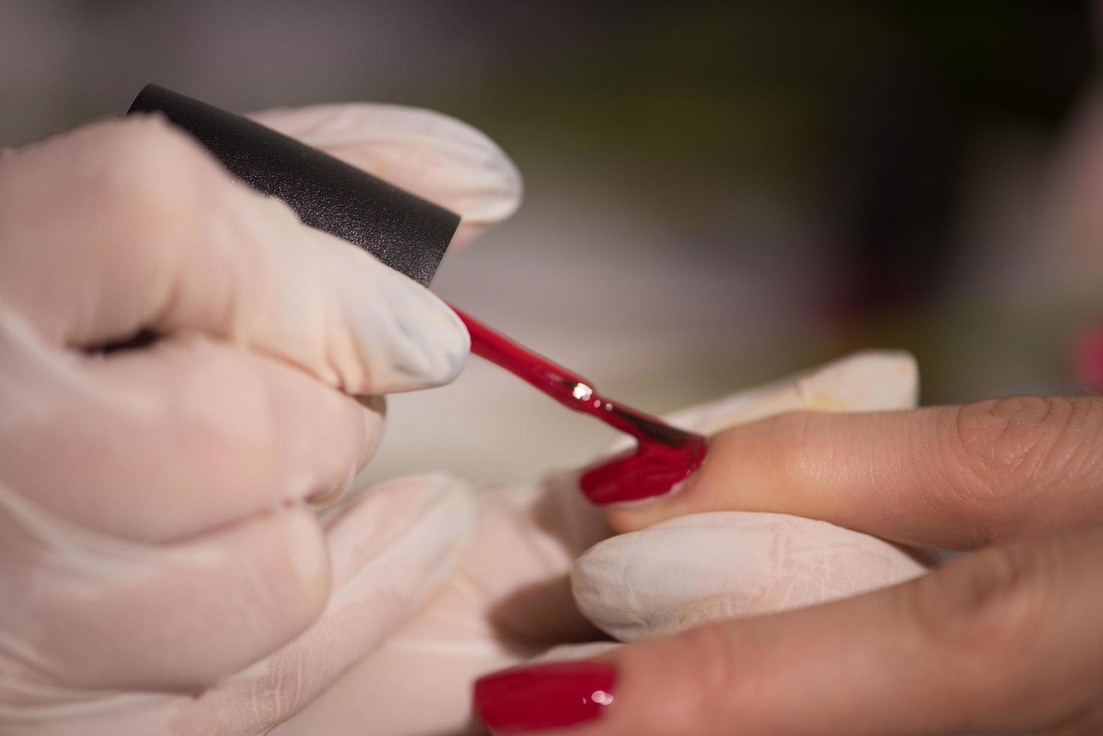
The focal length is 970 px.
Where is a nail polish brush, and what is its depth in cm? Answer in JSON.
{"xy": [418, 260], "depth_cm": 8.6}
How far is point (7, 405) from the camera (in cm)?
6.9
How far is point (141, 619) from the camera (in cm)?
7.3
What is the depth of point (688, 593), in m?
0.086
